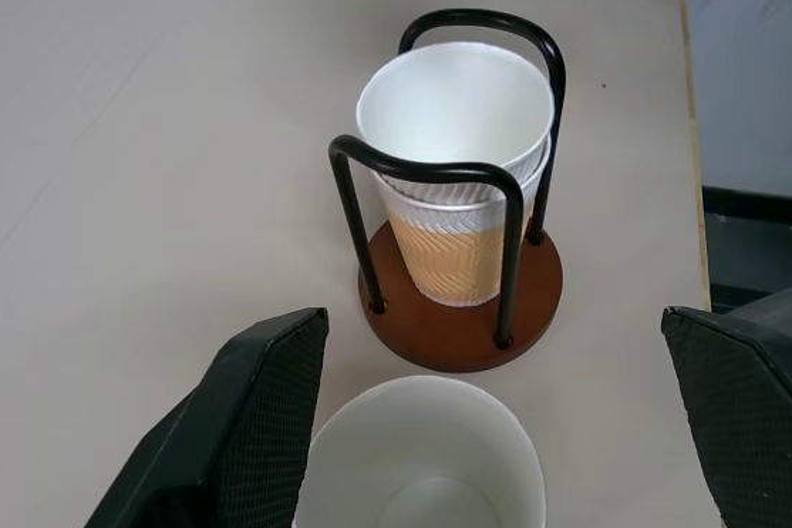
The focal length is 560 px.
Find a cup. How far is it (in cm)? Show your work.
Position in the image: (450, 103)
Endpoints: (365, 85), (551, 122)
Span in pixels = √((551 - 365)² + (122 - 85)²) = 190 px
Physical span ≈ 7.2 cm
Distance = focal length · physical span / span in pixels = 560 · 7.2 / 190 = 21.2 cm
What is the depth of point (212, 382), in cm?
7.2
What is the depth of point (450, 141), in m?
0.243
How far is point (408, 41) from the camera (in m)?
0.230
